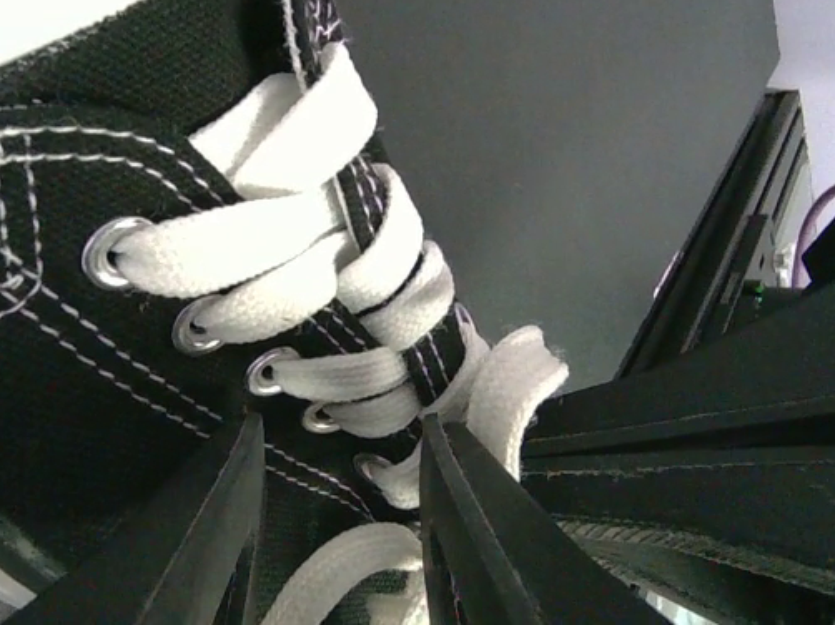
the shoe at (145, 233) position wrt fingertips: Left by 0.022 meters, up by 0.039 meters, back by 0.006 meters
